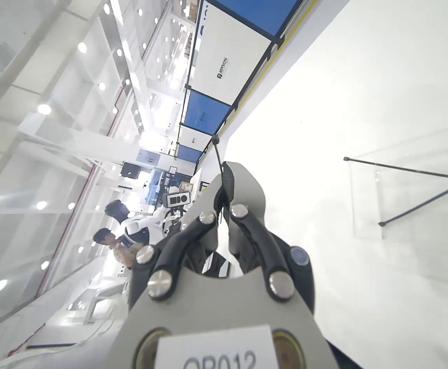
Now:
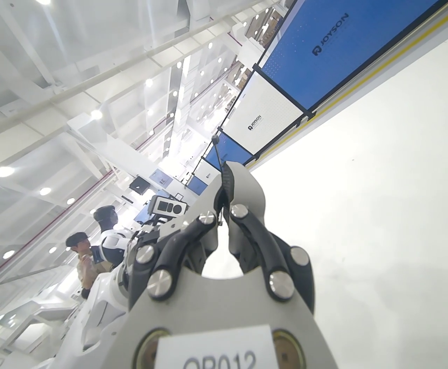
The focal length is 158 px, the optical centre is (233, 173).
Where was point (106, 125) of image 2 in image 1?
[62, 119]
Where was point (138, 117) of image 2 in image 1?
[91, 96]
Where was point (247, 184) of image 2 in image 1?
moved
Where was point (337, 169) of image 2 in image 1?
[295, 127]
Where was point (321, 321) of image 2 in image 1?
[290, 232]
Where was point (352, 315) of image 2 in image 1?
[303, 225]
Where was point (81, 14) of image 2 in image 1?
out of view
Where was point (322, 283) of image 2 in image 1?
[289, 213]
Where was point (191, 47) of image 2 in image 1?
out of view
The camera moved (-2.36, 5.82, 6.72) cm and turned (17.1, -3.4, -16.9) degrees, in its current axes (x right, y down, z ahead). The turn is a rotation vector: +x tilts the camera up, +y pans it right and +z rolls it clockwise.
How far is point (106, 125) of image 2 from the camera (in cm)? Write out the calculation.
Match in image 1: (62, 119)
Lens distortion: small
With the camera's turn undone = (62, 119) rotated by (-17.1, 3.4, 16.9) degrees = (108, 130)
Shift in y = 130 - 125 = 5 px, too small to triangulate
Depth by eye ~ 338.2 cm
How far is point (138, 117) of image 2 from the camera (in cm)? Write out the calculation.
Match in image 1: (91, 96)
Lens distortion: small
With the camera's turn undone = (91, 96) rotated by (-17.1, 3.4, 16.9) degrees = (139, 120)
Shift in y = 120 - 117 = 3 px, too small to triangulate
Depth by eye ~ 403.1 cm
